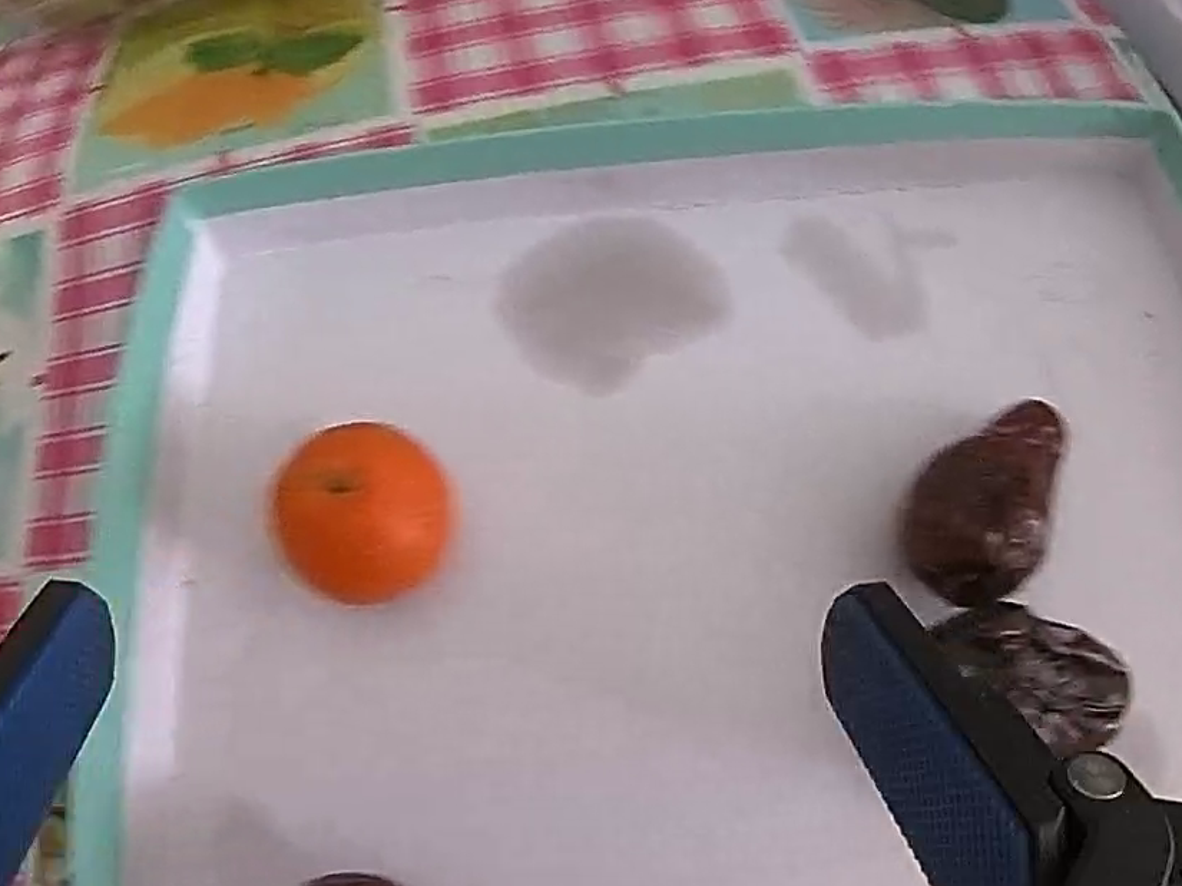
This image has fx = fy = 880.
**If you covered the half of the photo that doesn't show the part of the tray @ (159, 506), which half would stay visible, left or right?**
left

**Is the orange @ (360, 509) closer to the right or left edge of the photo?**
left

